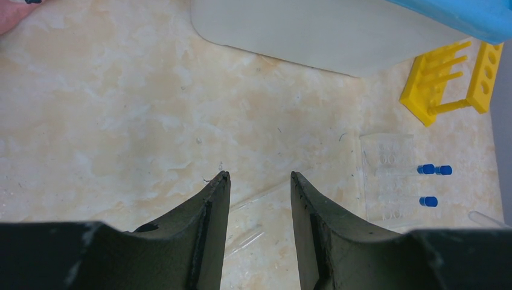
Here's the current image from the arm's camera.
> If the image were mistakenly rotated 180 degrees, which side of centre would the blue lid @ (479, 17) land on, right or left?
left
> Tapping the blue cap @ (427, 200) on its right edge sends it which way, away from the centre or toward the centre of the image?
toward the centre
